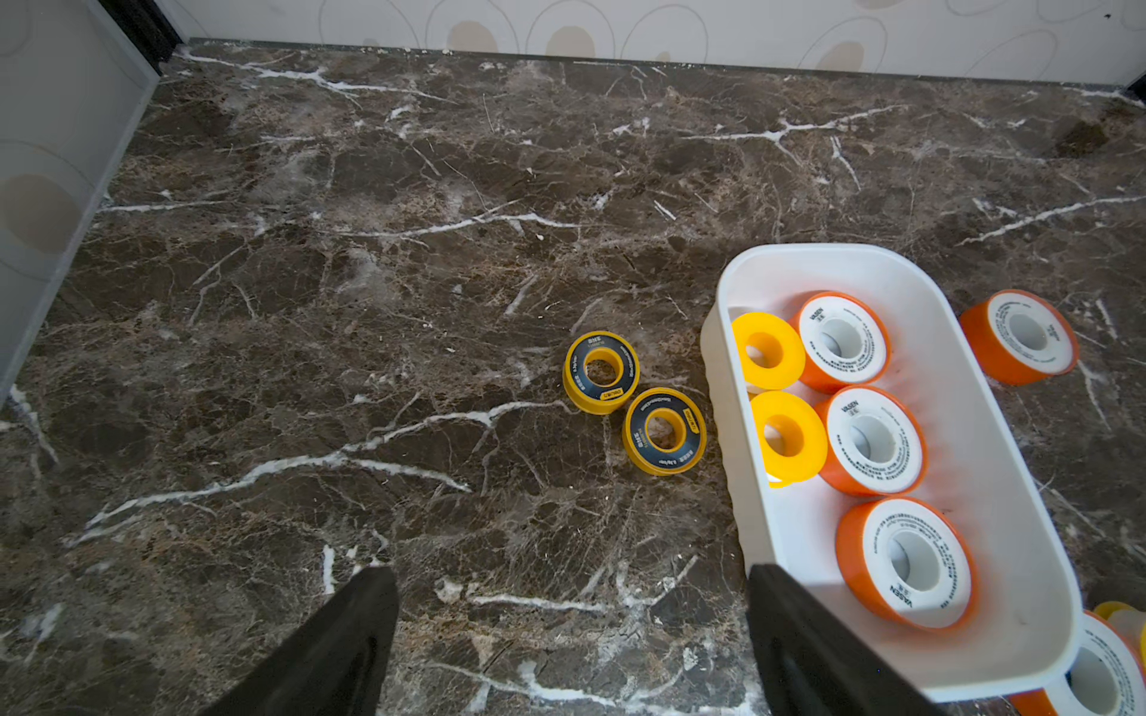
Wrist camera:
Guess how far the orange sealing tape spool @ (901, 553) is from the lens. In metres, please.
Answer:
0.267 metres
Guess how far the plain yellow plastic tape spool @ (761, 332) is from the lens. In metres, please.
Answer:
0.298 metres
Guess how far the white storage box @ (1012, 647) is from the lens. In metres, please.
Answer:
0.215 metres
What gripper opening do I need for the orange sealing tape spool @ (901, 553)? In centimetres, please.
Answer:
7.6 centimetres
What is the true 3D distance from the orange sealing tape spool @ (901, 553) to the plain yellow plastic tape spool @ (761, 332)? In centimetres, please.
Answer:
16.3 centimetres
